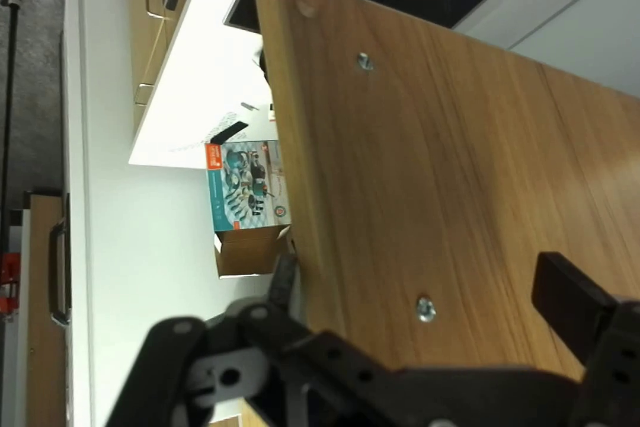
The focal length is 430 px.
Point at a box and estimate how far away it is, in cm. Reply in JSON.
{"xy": [245, 168], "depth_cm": 132.5}
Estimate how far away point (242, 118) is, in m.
1.255
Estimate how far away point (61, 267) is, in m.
1.635
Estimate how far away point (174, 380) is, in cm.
9.0
